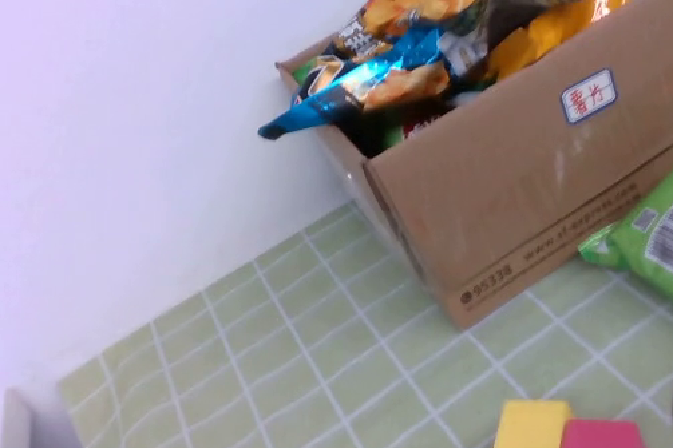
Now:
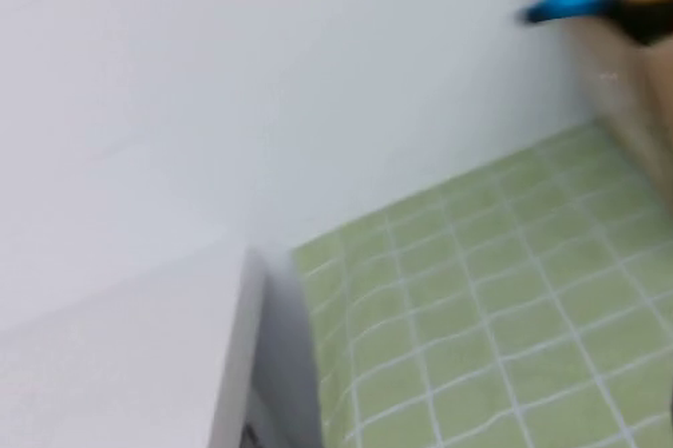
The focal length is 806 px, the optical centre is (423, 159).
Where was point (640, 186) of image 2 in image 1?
[394, 261]
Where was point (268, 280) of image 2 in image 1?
[33, 421]
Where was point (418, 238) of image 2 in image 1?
[190, 347]
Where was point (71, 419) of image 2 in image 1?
out of view
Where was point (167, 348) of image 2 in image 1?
out of view
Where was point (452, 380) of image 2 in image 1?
out of view
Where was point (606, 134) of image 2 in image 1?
[361, 212]
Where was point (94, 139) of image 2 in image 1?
out of view
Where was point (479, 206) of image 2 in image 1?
[249, 303]
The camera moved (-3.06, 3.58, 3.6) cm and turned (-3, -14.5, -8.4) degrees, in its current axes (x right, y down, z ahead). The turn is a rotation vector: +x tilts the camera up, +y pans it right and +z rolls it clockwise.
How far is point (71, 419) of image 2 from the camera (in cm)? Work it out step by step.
Match in image 1: out of view, so can't triangulate
Depth ≈ 61.3 cm
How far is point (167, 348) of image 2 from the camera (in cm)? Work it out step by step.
Match in image 1: out of view, so can't triangulate
Depth ≈ 63.8 cm
